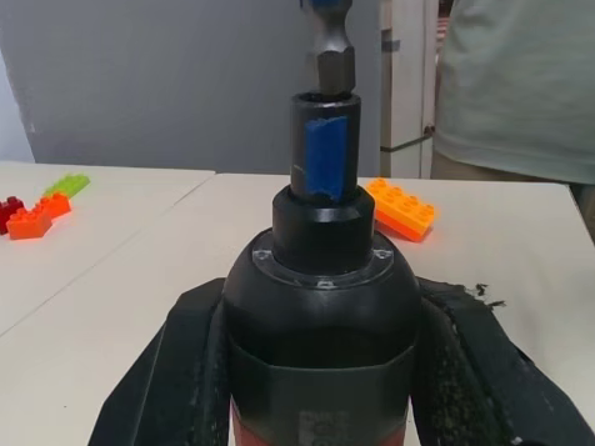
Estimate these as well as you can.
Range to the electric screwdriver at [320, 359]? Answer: about 72 millimetres
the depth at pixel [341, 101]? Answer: about 72 millimetres
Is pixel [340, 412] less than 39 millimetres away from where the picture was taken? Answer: nope
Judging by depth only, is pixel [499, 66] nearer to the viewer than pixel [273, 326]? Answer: nope
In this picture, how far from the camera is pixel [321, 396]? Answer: about 74 millimetres
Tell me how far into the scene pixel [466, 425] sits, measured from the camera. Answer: about 67 millimetres
